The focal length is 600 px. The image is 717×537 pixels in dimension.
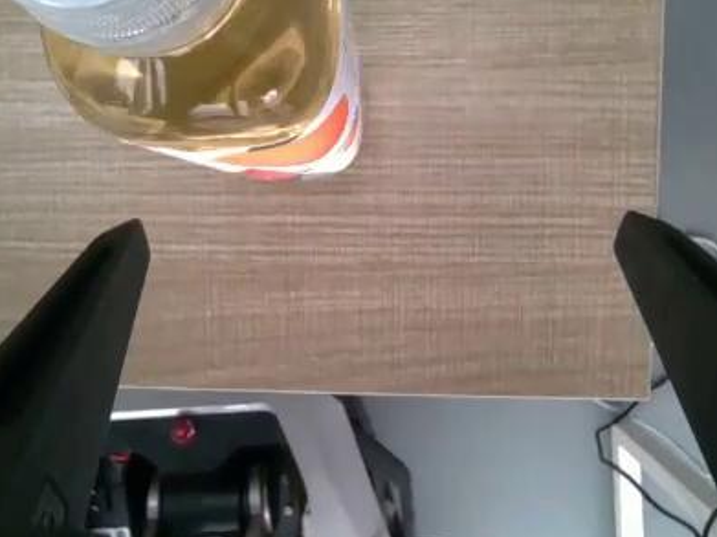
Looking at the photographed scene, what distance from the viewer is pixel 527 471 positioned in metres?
0.951

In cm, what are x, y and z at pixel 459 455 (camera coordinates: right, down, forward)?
(15.9, 29.6, 95.6)

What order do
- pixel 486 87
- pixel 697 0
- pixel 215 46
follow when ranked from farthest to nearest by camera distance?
1. pixel 697 0
2. pixel 486 87
3. pixel 215 46

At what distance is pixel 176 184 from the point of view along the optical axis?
24.6 cm

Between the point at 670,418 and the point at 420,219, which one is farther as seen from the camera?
the point at 670,418

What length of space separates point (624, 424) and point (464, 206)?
0.839 m

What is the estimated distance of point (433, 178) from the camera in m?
0.242

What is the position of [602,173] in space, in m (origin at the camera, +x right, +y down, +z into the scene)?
(0.096, -0.038, 0.241)

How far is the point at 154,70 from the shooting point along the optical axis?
0.365 ft

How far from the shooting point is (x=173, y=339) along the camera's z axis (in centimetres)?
24.9

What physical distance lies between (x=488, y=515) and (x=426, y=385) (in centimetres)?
80.7

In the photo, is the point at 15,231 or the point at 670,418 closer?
the point at 15,231

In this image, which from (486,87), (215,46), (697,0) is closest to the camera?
(215,46)

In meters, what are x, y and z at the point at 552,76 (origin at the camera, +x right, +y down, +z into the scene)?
(0.076, -0.076, 0.239)

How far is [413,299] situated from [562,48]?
4.52 inches

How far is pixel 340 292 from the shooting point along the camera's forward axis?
0.805 ft

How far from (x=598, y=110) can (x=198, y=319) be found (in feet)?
0.596

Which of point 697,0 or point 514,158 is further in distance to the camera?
point 697,0

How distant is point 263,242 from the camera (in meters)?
0.246

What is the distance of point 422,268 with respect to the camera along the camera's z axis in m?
0.244

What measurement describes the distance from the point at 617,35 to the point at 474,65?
2.23 inches

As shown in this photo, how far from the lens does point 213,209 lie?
0.246 meters

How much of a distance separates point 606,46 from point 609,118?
28 mm
